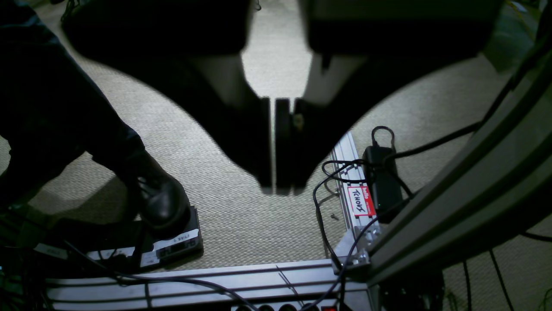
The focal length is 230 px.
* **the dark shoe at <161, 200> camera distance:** 540 millimeters.
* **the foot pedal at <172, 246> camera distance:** 504 millimeters.
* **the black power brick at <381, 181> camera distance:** 621 millimeters.
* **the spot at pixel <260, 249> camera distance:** 543 millimeters.
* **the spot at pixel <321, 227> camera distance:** 566 millimeters.
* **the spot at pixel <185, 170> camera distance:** 679 millimeters.
